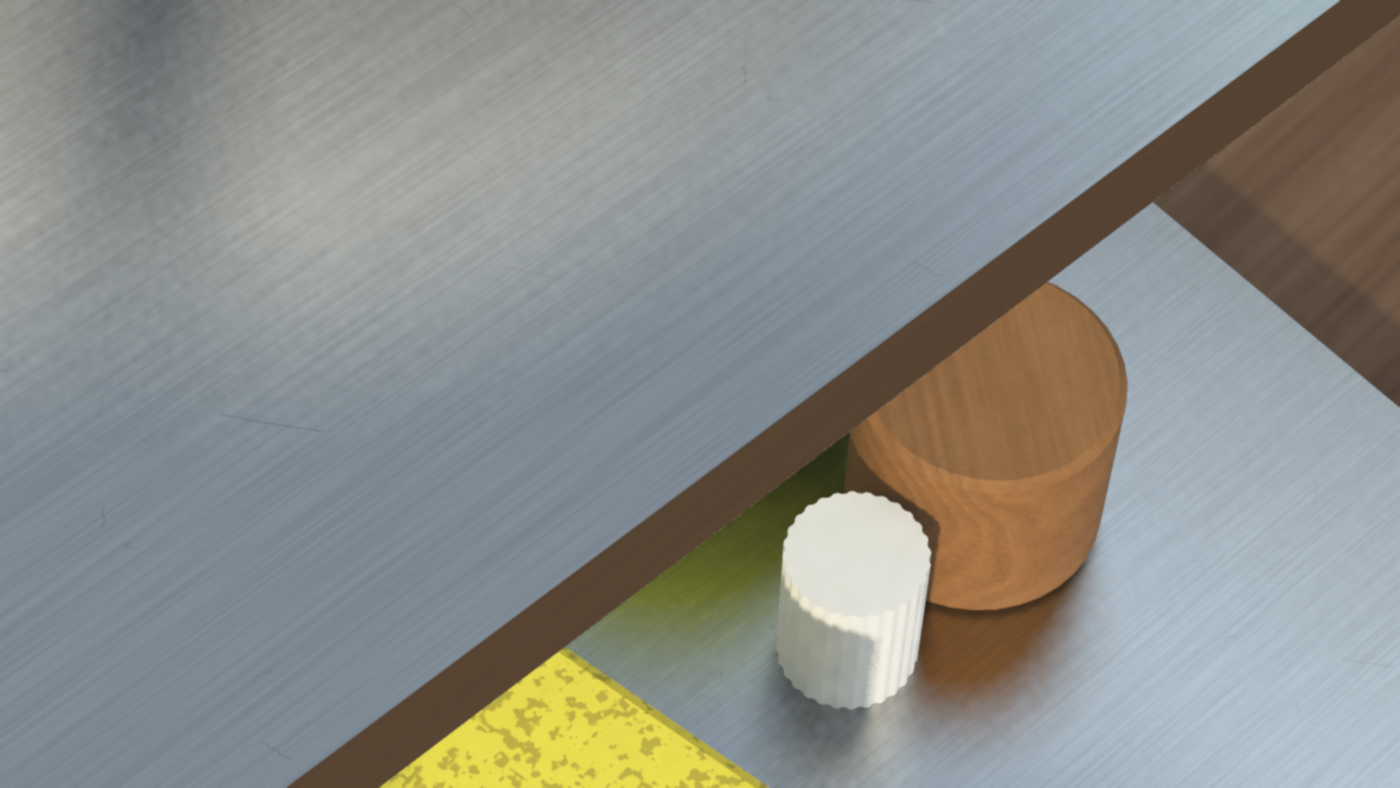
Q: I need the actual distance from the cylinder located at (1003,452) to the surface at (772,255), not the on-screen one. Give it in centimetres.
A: It's about 22.8 cm.
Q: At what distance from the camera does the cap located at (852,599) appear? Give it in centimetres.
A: Around 45.9 cm.
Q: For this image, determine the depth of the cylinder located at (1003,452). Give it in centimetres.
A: It's roughly 46.3 cm from the lens.
